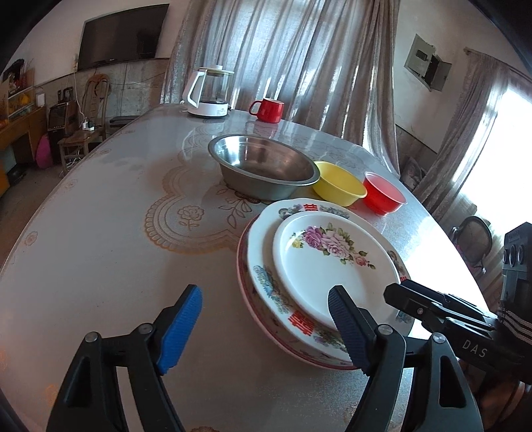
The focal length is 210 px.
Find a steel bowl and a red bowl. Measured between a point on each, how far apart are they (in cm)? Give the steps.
Steel bowl: pixel (263, 168), depth ≈ 34.3 cm
Red bowl: pixel (383, 198), depth ≈ 34.7 cm
Difference across the image ≈ 23.7 cm
Depth difference = 34.7 - 34.3 = 0.4 cm
Total distance = √(difference across the image² + depth difference²) = √(23.7² + 0.4²) = 23.7 cm
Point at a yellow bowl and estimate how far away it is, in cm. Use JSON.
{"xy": [329, 189], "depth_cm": 32.2}
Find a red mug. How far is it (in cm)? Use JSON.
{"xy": [270, 110], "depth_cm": 63.6}
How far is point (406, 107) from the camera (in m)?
1.703
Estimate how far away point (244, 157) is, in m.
0.329
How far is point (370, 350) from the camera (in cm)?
6.4
